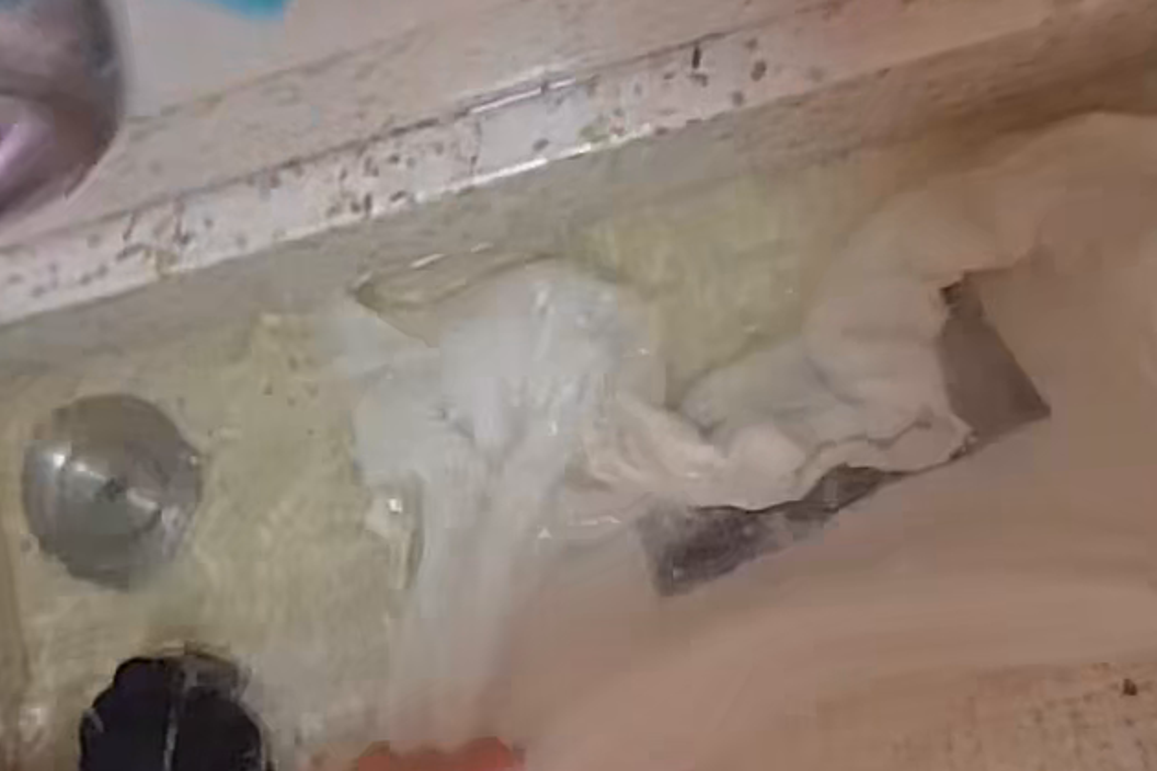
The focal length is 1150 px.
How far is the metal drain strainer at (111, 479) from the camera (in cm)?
64.5
